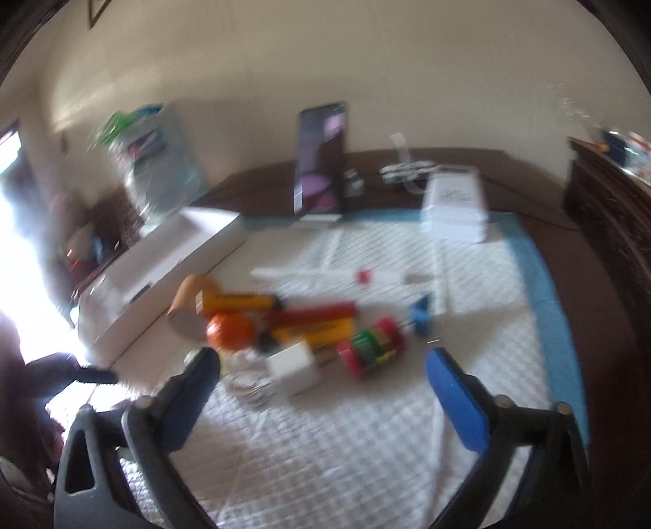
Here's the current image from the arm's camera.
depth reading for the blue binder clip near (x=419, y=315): 16.2 centimetres
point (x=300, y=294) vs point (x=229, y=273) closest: point (x=300, y=294)
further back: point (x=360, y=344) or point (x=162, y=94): point (x=162, y=94)
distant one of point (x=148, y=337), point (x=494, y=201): point (x=494, y=201)
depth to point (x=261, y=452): 13.1 centimetres
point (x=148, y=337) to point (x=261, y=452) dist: 20.8 centimetres
